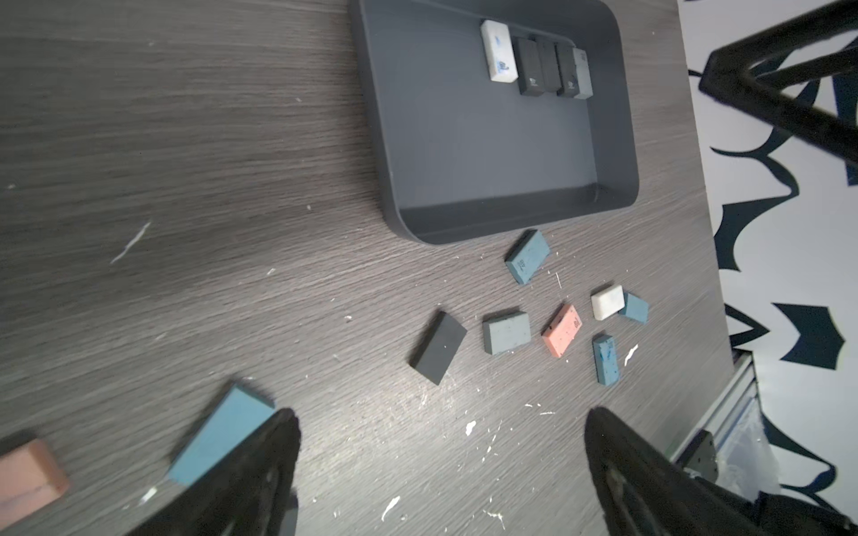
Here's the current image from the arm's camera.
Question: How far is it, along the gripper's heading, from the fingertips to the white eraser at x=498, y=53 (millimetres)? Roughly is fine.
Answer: 241 mm.

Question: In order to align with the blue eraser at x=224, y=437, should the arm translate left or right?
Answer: Left.

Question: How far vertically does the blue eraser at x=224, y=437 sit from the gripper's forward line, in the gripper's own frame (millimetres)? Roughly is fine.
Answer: Down: 60 mm.

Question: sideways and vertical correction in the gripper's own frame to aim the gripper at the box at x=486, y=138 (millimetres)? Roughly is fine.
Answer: Right: 44 mm, up: 57 mm.

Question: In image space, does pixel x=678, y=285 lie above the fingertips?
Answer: Yes.

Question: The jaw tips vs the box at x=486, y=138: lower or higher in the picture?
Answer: Lower.

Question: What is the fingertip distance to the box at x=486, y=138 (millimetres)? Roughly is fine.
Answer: 226 mm.

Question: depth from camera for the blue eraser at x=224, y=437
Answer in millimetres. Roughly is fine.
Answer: 156 mm.

